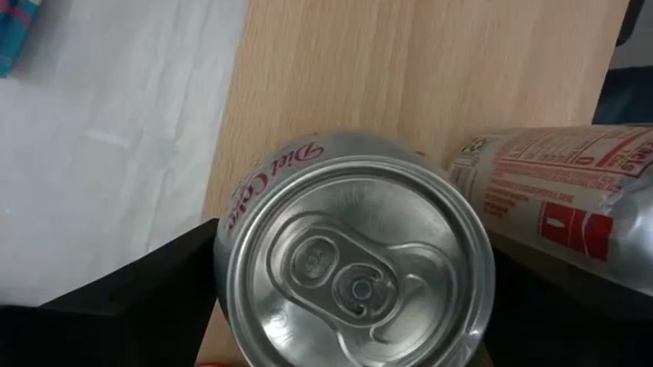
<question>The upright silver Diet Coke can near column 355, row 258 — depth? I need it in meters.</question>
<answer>0.081</answer>
